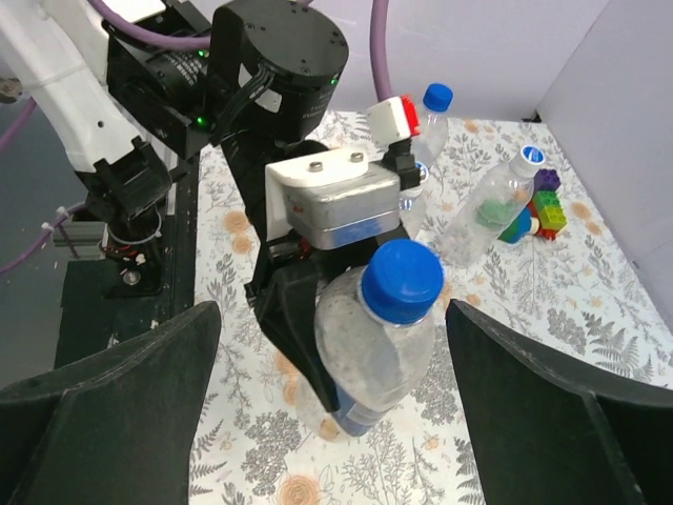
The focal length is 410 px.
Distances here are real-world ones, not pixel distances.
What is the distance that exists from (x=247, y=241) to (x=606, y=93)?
691mm

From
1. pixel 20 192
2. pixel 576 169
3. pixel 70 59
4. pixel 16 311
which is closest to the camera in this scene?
pixel 70 59

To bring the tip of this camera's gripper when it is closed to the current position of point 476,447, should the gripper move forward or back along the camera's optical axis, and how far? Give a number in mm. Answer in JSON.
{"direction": "back", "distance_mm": 31}

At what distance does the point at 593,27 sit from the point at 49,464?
98.6 centimetres

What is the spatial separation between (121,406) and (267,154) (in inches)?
7.80

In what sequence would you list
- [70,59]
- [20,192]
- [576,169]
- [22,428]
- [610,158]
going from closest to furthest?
[22,428] < [70,59] < [20,192] < [610,158] < [576,169]

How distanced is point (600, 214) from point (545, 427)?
816 millimetres

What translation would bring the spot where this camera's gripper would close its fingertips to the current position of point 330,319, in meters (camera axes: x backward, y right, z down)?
(-0.055, -0.002, 0.012)

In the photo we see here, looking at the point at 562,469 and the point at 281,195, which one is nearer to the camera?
the point at 562,469

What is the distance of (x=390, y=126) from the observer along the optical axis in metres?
0.180

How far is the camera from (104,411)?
7.6 centimetres

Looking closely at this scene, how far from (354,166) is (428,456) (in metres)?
0.406

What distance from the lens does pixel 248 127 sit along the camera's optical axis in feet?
0.804

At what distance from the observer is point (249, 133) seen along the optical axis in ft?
0.836

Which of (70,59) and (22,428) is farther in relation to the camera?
(70,59)

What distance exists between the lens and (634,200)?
2.283 feet

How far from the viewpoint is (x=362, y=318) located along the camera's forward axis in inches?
7.17

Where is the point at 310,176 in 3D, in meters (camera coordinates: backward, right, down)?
(-0.168, -0.011, -0.033)

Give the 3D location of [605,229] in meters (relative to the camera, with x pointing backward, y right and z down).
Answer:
(-0.730, 0.479, -0.049)

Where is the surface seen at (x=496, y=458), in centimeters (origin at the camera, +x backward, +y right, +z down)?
(-10.4, 4.1, 5.1)

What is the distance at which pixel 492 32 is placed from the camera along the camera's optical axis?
2.429ft

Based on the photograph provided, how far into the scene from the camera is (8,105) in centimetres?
62.8

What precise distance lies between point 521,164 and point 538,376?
0.434m

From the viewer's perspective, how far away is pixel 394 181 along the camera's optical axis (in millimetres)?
171

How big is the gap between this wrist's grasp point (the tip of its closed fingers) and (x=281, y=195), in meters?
0.065

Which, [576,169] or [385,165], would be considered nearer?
[385,165]

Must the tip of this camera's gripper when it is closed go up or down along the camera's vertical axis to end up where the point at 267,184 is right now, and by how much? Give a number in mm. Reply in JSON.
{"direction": "up", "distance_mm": 52}
